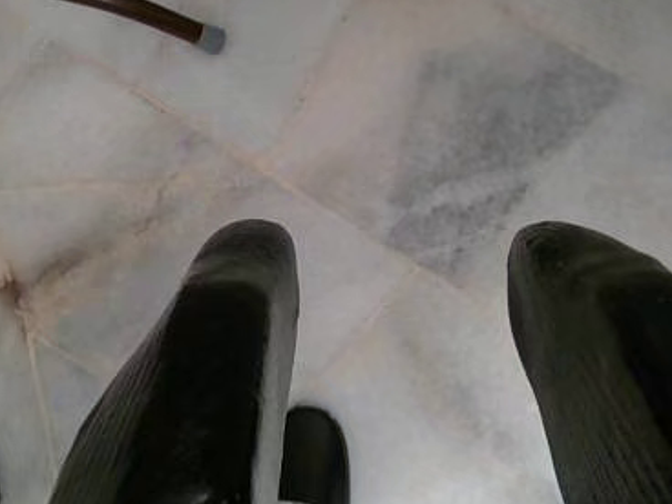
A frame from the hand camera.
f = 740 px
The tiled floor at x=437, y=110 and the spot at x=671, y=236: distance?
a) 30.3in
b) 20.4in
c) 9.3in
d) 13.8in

c

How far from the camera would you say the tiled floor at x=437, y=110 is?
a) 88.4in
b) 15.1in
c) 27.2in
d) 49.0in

c

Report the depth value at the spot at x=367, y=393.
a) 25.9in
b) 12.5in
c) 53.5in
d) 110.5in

a

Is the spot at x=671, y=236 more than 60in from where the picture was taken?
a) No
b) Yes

a

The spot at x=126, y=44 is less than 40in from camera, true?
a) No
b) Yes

b

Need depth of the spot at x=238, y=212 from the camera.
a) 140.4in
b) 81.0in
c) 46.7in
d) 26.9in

d

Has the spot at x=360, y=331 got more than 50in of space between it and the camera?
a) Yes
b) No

b

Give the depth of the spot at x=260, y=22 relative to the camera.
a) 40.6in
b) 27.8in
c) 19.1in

b

